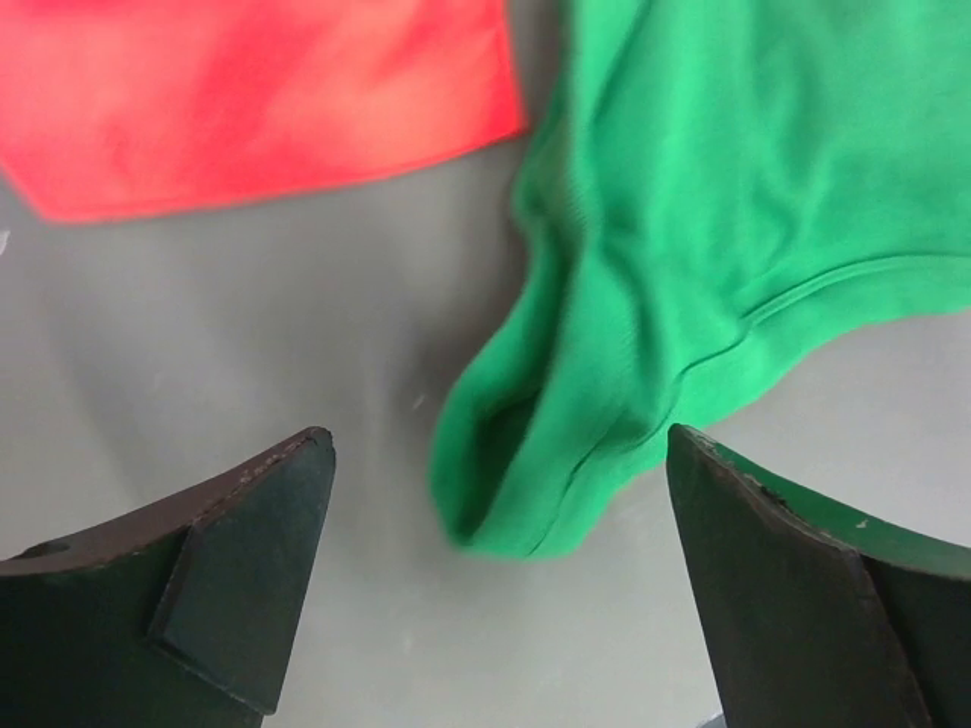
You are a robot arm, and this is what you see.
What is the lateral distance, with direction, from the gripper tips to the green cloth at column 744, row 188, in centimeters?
Looks like 7.5 centimeters to the right.

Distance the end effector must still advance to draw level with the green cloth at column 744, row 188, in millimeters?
Approx. 77 millimeters.

